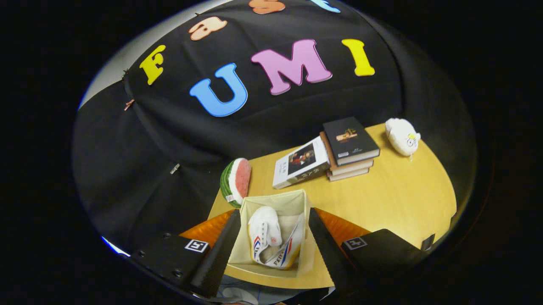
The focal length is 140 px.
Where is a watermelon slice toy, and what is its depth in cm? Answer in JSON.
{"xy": [236, 181], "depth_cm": 59.7}
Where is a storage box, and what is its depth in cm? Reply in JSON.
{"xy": [292, 199], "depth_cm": 37.1}
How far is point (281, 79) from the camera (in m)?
0.625
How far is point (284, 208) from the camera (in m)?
0.415
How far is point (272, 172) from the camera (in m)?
0.730
